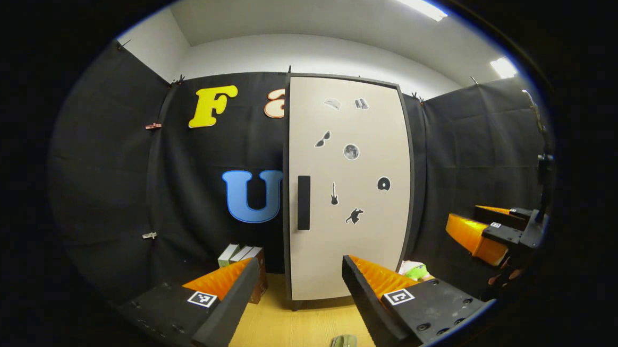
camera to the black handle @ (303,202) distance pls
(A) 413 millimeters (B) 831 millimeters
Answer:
A
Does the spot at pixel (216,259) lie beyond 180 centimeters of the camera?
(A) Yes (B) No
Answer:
B
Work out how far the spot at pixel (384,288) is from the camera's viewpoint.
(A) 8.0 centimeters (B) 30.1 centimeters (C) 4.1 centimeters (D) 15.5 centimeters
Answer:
A
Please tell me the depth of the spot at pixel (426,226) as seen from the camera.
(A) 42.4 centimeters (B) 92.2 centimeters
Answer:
B
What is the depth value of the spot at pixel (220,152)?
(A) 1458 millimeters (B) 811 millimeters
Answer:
B
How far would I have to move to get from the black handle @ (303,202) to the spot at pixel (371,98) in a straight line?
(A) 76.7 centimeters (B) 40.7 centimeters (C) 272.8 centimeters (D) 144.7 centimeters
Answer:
B
